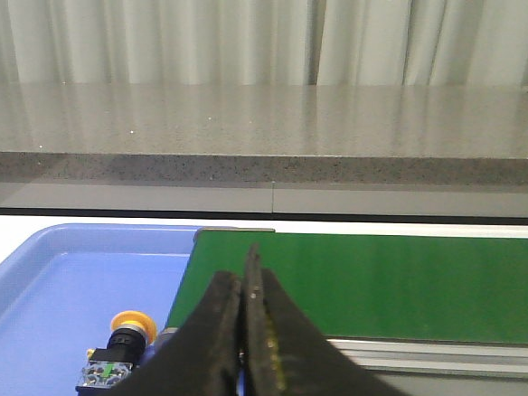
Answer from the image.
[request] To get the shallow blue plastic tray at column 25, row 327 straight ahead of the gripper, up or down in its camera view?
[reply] Down.
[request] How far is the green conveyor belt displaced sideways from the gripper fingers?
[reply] 5.8 inches to the right.
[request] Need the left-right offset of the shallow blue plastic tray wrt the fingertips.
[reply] 7.5 inches to the left.
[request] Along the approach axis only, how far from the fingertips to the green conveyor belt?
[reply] Around 7.8 inches.
